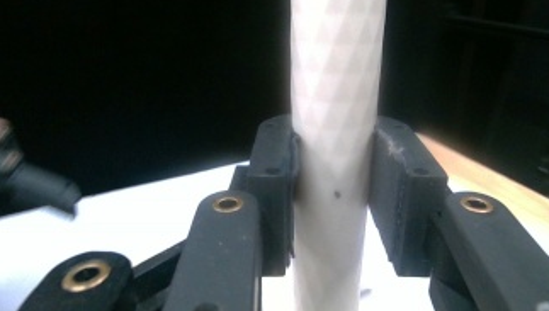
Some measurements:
Query: Quick one: depth of the brush handle at x=335, y=104 in millimeters?
Result: around 89 millimetres
Query: Between the point at x=413, y=92 and the brush handle at x=335, y=104, how far is it in millimeters?
Result: around 1426 millimetres
Query: Need to know if the point at x=417, y=119 is further from the camera than the point at x=11, y=43.
Result: yes
Query: Checking: how far is the point at x=424, y=187 from my camera right now in millimeters?
Result: around 74 millimetres
Query: Compute the depth of the point at x=413, y=92 in camera coordinates. [millimeters]
Result: around 1393 millimetres
Query: Nearer to camera: the point at x=345, y=271, or the point at x=401, y=214?
Result: the point at x=401, y=214
Query: how far apart the point at x=417, y=119 and the point at x=345, y=271
[millimeters]
Result: around 1437 millimetres
